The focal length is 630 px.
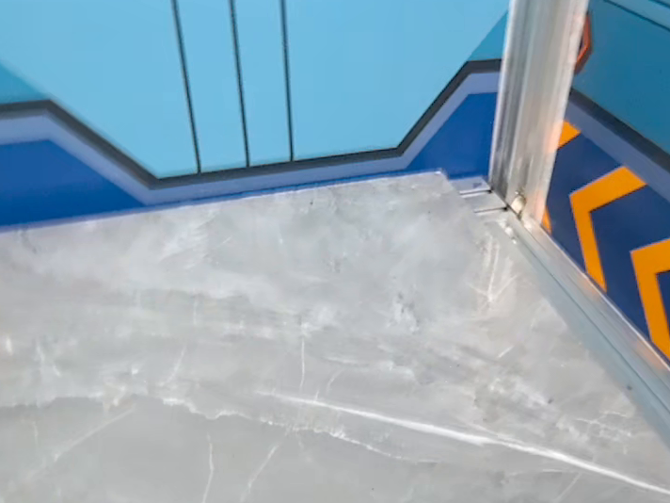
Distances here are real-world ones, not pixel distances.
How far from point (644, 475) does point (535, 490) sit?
0.184 feet

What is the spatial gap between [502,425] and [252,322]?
0.159 metres

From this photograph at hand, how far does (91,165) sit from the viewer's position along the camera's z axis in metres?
0.486

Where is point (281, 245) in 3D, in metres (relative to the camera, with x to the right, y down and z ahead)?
(-0.036, -0.002, 0.453)

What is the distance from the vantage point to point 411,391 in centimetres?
33.9

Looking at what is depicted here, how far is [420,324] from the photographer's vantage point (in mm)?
383

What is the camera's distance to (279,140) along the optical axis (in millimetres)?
512

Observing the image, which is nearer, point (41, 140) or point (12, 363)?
point (12, 363)

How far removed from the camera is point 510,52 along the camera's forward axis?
1.692ft

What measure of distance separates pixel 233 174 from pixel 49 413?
0.240 m

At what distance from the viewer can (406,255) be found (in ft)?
1.454

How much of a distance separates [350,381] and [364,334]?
3.8 cm

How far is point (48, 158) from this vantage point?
1.562 ft

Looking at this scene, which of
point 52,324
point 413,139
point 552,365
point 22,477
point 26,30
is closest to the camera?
point 22,477

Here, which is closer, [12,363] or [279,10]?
[12,363]

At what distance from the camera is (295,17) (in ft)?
1.545

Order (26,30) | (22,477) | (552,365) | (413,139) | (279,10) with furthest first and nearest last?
(413,139) → (279,10) → (26,30) → (552,365) → (22,477)

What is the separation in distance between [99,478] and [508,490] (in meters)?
0.192

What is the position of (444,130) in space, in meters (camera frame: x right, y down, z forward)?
(0.095, -0.095, 0.545)

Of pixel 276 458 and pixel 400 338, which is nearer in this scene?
pixel 276 458

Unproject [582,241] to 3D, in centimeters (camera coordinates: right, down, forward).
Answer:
(20.3, -0.7, 50.6)

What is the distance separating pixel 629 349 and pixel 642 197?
0.102m

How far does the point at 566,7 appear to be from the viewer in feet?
1.546
